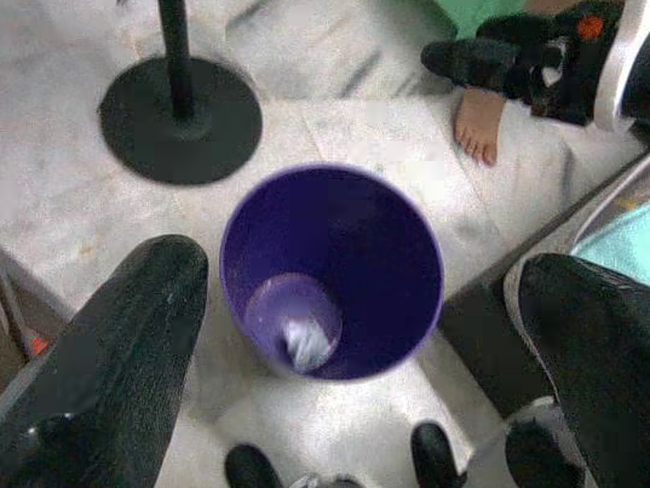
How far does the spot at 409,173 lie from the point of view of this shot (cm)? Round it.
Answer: 97 centimeters from the camera.
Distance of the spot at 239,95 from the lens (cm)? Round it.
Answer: The spot at 239,95 sits about 93 centimeters away.
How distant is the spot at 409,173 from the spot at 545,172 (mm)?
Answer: They're about 325 millimeters apart.
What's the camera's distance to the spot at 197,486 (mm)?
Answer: About 691 millimeters.
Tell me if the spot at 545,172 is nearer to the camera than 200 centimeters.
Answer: Yes
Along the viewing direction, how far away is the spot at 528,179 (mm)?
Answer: Looks like 1041 millimeters.
